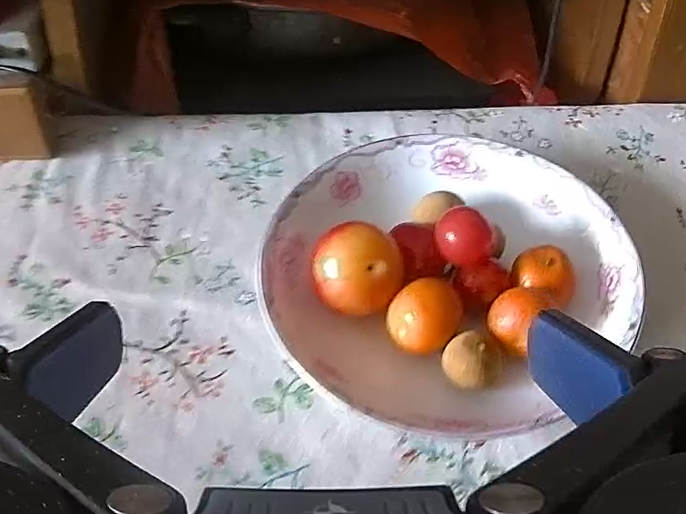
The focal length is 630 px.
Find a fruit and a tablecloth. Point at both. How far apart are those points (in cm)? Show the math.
Fruit: pixel (441, 283), depth ≈ 27.2 cm
Tablecloth: pixel (62, 240), depth ≈ 33.2 cm
Difference in the image plane ≈ 20.0 cm
Depth difference = 33.2 − 27.2 = 6.0 cm
Total distance = √(difference in the image plane² + depth difference²) = √(20.0² + 6.0²) = 20.9 cm
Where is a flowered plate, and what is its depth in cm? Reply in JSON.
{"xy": [585, 190], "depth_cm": 31.6}
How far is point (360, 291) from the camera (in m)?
0.270
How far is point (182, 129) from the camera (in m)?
0.411
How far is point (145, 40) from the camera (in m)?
0.434
